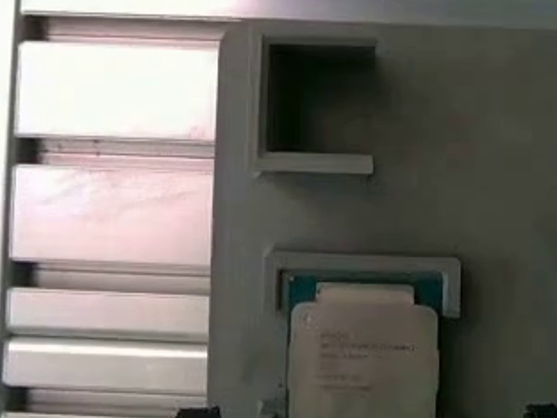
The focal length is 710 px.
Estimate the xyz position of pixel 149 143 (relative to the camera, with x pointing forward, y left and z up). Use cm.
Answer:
(23.3, 4.2, 2.1)

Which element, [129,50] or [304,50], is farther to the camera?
[129,50]

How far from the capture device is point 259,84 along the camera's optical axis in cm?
18.1

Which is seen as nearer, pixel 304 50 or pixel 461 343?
pixel 304 50

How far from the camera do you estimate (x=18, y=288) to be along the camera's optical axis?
238 millimetres

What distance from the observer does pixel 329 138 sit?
0.220m

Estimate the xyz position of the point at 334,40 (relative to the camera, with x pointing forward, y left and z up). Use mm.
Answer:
(182, -15, 44)

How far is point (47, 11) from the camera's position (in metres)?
0.232

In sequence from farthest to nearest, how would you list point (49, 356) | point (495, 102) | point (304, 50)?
point (49, 356) → point (495, 102) → point (304, 50)

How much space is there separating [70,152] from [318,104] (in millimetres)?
84

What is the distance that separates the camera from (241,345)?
22.5 cm

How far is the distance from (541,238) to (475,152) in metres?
0.034

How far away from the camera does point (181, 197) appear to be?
231 mm

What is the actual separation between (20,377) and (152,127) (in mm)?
91

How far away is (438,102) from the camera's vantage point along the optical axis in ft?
0.712

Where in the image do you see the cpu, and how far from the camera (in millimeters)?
(365, 368), 208 millimeters

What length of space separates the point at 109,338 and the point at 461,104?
0.135 meters

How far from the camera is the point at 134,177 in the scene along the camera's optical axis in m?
0.232
